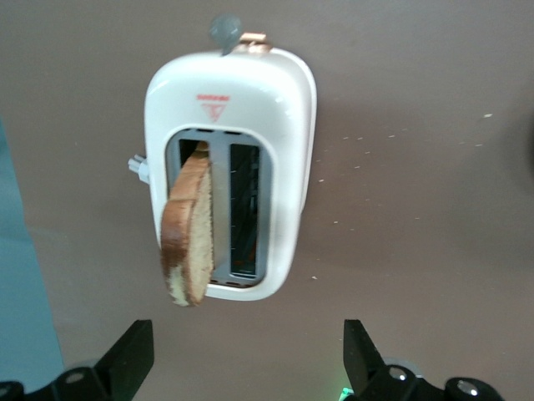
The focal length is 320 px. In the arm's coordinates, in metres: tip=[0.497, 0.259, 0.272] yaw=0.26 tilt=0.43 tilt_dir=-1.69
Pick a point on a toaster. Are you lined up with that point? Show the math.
Toaster: pixel (244, 99)
Going straight down, the gripper lands at: (279, 214)
Gap right in the picture: about -0.026 m
Gap up in the picture: about 0.091 m
Picture right, in the arm's axes = (cos(yaw), sin(yaw)) = (cos(0.26), sin(0.26)) = (0.966, 0.257)
Picture up, in the arm's axes = (-sin(yaw), cos(yaw)) = (-0.257, 0.966)
Move = gap right * picture right + gap up * picture up = -0.026 * (0.966, 0.257) + 0.091 * (-0.257, 0.966) = (-0.049, 0.081) m
Target = tip + move = (0.497, 0.259) + (-0.049, 0.081) = (0.448, 0.340) m
Distance to move = sqrt((-0.049)^2 + 0.081^2) = 0.095 m
Lined up (within 0.02 m)? 0.095 >= 0.02, so no
